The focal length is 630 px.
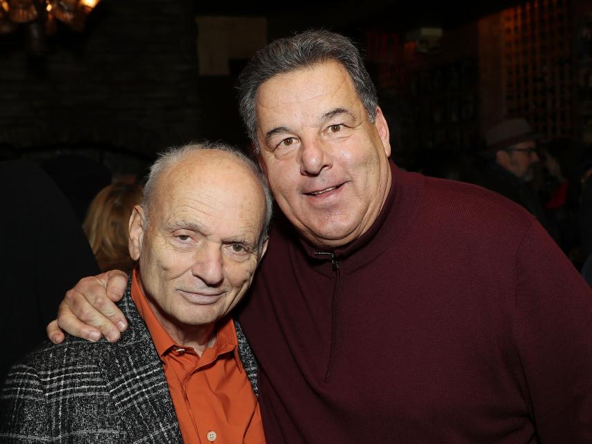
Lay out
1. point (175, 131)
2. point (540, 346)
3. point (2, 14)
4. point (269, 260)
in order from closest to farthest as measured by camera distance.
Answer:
1. point (540, 346)
2. point (269, 260)
3. point (2, 14)
4. point (175, 131)

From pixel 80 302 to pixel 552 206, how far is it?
13.0 ft

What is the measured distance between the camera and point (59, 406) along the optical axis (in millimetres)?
1343

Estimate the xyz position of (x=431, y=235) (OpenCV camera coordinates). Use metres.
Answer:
(0.32, 0.03, 1.52)

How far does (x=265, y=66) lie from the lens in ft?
5.15

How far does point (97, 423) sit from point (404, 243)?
81cm

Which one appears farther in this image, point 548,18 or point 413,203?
point 548,18

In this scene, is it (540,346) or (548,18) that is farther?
(548,18)

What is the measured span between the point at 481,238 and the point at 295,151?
1.61ft

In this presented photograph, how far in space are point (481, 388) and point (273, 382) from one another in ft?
1.65

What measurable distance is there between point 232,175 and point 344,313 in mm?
430

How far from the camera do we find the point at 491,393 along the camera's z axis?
1444 mm

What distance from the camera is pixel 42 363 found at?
1405 mm

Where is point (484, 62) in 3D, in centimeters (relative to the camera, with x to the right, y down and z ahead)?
(213, -181, 716)

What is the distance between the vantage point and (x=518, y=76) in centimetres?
685

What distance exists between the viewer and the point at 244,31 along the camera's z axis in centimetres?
923

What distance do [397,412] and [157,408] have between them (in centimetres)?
54

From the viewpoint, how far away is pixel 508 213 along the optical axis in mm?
1508

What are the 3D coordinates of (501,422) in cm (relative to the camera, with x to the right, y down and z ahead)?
(48, 47, 147)

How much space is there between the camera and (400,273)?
59.2 inches

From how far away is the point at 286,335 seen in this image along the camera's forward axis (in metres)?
1.63

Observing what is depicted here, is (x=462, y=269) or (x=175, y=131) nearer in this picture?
(x=462, y=269)

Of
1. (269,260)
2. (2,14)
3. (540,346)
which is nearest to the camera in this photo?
(540,346)
